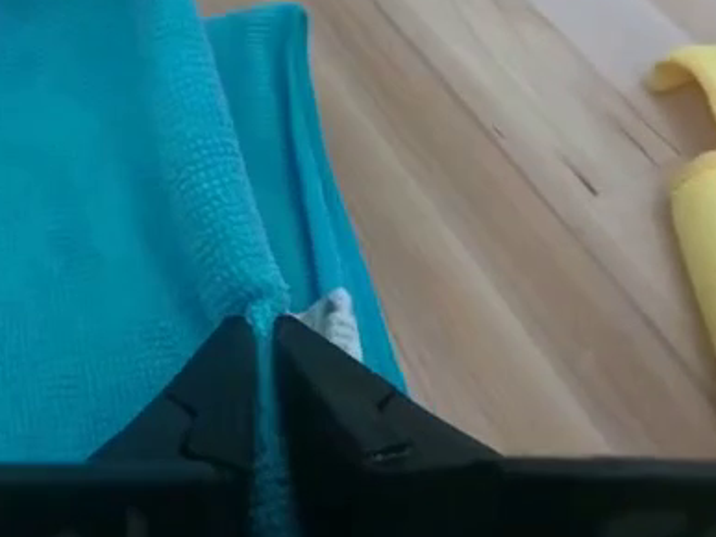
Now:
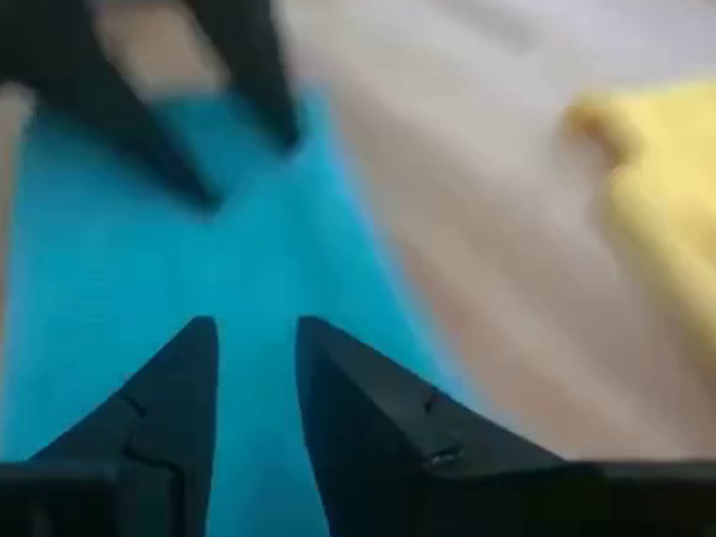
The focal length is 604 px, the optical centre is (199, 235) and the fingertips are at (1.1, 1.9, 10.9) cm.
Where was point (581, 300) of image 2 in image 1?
[602, 307]
